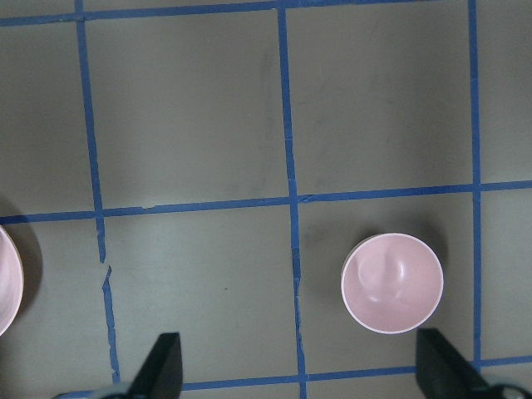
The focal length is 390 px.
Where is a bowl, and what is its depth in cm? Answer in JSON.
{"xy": [392, 274], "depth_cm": 49.6}
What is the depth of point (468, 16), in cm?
47.2
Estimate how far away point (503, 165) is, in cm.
49.0
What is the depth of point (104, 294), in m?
0.49
